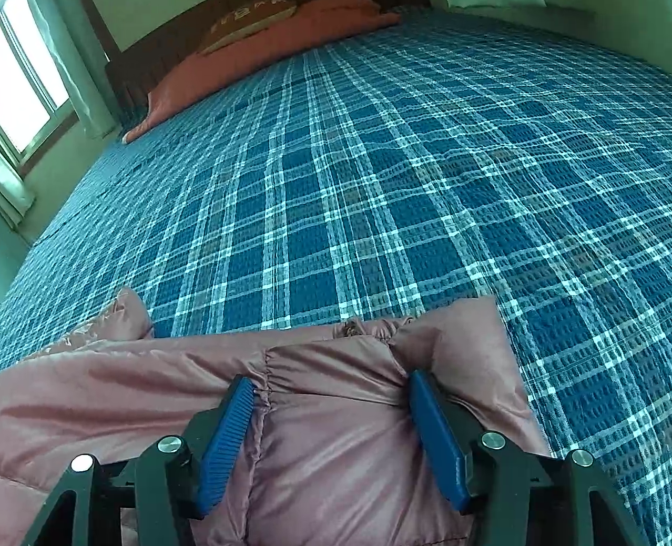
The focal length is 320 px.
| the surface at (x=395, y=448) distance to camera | 9 centimetres |
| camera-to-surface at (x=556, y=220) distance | 14 centimetres |
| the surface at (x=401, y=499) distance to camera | 8 centimetres |
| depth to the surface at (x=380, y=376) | 11 centimetres |
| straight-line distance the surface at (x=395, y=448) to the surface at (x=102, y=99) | 171 centimetres |
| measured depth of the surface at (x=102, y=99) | 105 centimetres |
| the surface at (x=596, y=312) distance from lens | 10 centimetres |
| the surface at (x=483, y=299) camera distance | 11 centimetres |
